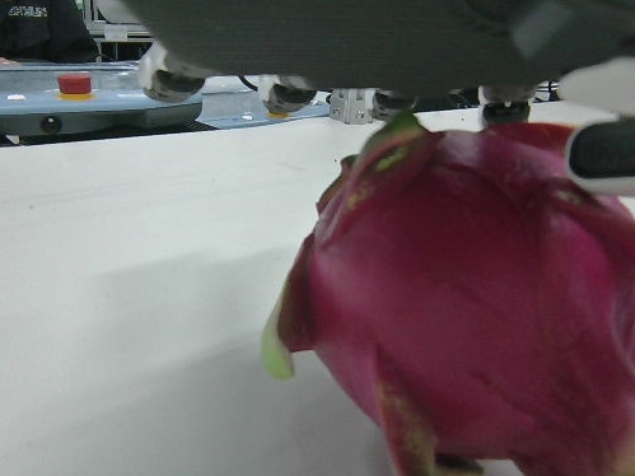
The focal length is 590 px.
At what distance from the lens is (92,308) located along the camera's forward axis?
0.268 m

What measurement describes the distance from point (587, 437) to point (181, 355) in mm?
165

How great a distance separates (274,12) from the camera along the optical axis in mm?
84

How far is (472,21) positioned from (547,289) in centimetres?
6.2

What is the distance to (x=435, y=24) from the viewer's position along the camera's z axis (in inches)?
3.32

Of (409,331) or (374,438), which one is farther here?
(374,438)

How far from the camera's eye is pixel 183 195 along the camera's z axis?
404mm

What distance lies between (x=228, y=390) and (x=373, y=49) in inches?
6.54

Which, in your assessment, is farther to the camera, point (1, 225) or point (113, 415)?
point (1, 225)

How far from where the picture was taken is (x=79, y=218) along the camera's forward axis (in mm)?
355

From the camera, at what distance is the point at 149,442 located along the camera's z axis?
19.9cm

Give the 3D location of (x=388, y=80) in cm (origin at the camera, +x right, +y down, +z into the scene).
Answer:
(1.2, -2.7, 10.0)

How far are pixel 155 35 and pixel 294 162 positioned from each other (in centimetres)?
40.6

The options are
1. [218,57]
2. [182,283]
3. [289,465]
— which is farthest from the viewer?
[182,283]

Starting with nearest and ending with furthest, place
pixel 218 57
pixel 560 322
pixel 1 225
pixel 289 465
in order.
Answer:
1. pixel 218 57
2. pixel 560 322
3. pixel 289 465
4. pixel 1 225

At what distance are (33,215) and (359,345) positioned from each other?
0.281m

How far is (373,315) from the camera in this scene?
0.134m

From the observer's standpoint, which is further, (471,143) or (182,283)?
(182,283)

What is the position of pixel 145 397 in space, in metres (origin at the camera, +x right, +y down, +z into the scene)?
(-0.063, 0.058, 0.218)

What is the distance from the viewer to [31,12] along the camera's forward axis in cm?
112.5

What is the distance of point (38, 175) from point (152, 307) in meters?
0.198

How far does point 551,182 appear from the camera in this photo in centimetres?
13.4

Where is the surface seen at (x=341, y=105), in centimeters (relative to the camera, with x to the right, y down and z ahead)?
(2.5, -13.9, 61.2)
